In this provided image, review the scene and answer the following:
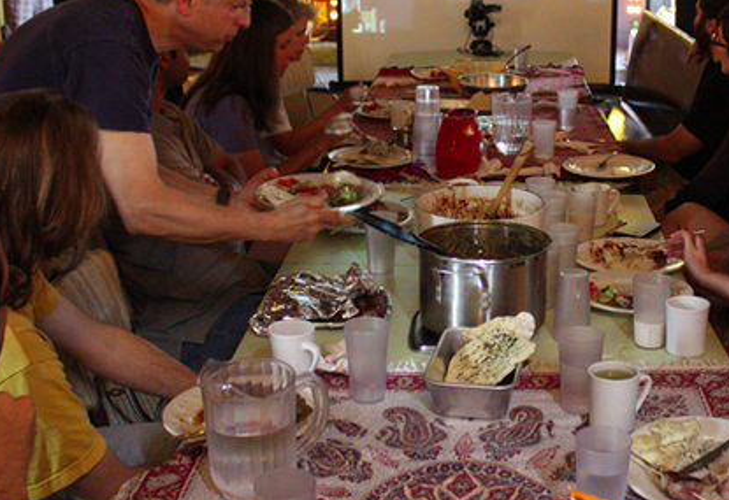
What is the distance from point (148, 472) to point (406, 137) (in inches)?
86.8

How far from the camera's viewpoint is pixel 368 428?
4.85ft

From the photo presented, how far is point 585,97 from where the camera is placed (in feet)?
14.3

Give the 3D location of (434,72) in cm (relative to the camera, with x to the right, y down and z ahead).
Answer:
(36, -92, 492)

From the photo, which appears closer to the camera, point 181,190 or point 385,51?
point 181,190

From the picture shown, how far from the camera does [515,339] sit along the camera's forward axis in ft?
4.87

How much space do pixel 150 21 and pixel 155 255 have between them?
584 mm

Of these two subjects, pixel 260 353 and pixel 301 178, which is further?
pixel 301 178

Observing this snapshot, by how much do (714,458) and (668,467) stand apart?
7 centimetres

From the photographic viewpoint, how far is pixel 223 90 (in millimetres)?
3439

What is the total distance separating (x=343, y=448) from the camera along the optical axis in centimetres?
143

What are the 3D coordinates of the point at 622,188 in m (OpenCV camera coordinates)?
(0.77, -0.18, 2.83)

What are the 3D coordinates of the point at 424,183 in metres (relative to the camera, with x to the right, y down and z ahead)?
(0.18, -0.20, 2.87)

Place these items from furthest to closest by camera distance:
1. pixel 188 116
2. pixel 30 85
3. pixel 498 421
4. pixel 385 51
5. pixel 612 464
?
pixel 385 51 > pixel 188 116 > pixel 30 85 > pixel 498 421 > pixel 612 464

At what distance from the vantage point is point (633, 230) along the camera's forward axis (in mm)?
2373

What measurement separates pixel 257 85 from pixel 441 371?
7.07 ft

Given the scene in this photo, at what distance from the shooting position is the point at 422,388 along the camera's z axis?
1.59 meters

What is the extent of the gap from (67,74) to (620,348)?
139 cm

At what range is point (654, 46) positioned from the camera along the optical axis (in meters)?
5.58

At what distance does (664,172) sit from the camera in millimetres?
3922

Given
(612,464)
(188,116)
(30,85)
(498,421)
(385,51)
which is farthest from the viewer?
(385,51)

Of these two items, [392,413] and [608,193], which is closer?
[392,413]

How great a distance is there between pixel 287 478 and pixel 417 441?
30 centimetres
